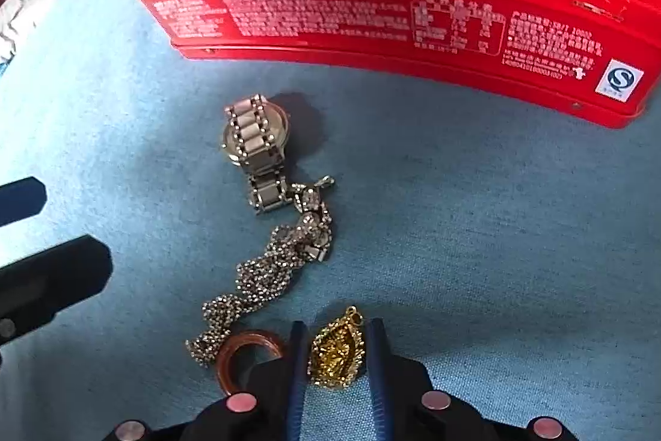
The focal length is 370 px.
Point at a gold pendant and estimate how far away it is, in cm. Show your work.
Location: (336, 351)
Edges: (332, 388), (344, 311)
Apparent size = √((344 - 332)² + (388 - 311)²) = 78 px
True size ≈ 2.7 cm
Depth = focal length × true size / apparent size = 370 × 2.7 / 78 = 12.8 cm
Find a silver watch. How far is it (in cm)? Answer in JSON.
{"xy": [254, 141], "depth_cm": 13.9}
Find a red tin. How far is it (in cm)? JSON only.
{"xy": [396, 26], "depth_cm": 12.2}
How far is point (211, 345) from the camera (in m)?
0.128
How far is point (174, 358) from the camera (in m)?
0.131
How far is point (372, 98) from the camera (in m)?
0.148
